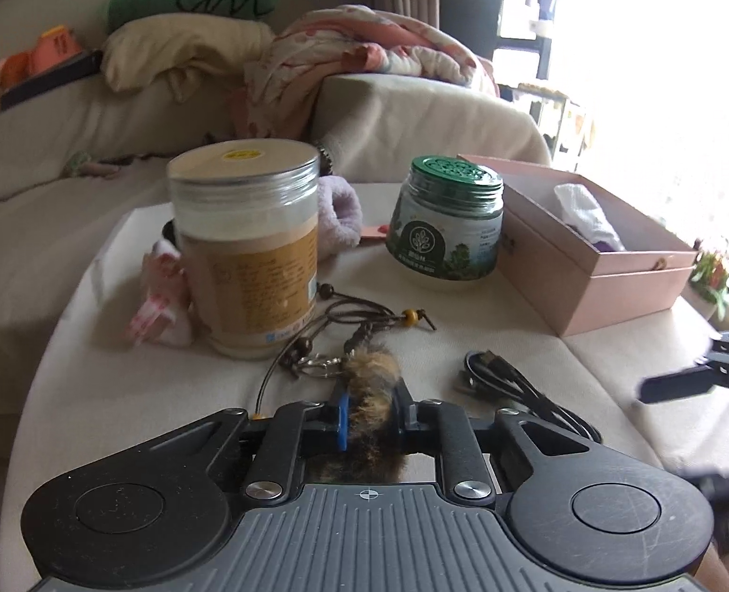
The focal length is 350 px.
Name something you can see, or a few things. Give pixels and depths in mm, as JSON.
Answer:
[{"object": "cream cloth-covered tabletop", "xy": [144, 396], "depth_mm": 149}]

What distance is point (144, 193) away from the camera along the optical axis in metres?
0.532

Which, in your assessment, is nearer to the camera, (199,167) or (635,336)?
(199,167)

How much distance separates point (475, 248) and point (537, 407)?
122 mm

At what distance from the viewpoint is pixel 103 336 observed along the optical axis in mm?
177

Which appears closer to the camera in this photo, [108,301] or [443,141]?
[108,301]

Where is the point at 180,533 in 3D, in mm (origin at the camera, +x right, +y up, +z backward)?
(-31, -40, -44)

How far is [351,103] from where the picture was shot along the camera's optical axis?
0.361 m

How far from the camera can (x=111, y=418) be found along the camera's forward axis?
13.4cm

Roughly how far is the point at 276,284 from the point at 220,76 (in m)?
0.841

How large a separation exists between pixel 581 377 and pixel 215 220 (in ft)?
0.717

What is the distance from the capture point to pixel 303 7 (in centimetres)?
78.9

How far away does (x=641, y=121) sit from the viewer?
1.528 m

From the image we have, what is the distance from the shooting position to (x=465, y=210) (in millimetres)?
226

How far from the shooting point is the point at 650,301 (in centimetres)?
23.4

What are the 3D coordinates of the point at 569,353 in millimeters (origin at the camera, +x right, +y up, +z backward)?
(133, -37, -200)

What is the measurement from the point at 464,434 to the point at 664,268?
267mm

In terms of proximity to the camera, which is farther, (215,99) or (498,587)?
(215,99)
